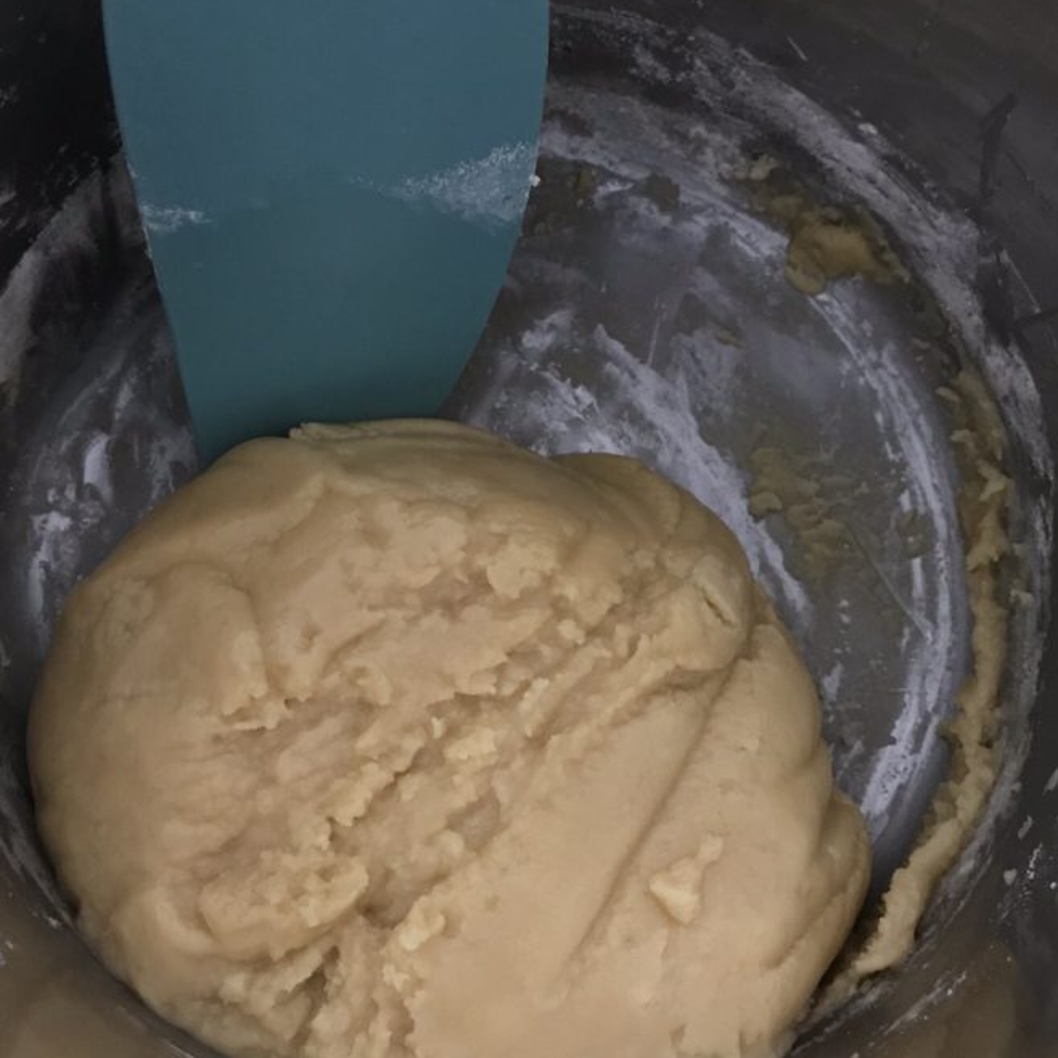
From the camera, how far is the pale beige dough @ (446,783) (millimeters)?
Answer:
Looks like 276 mm.
What is the distance between the camera and the spot at (360,742) (millimeters)?
Answer:
Depth: 277 mm.
Estimate the camera's range to the spot at (753,254). [millimeters]
Answer:
The depth is 345 mm.
If I'm looking through this camera, how far away is the spot at (237,812) (millimeters)?
Answer:
About 275 mm from the camera.
The pale beige dough @ (446,783) to the spot at (753,254), how far (millimeters)?
Answer:
Roughly 121 mm.
What distance is the spot at (674,1028) from the camera at (millimeters)?
Answer:
It's 272 mm away.
